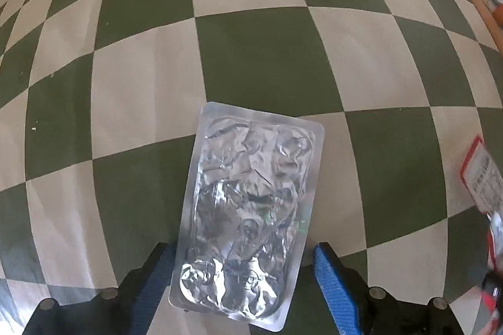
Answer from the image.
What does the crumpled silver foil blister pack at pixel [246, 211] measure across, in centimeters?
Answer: 6.1cm
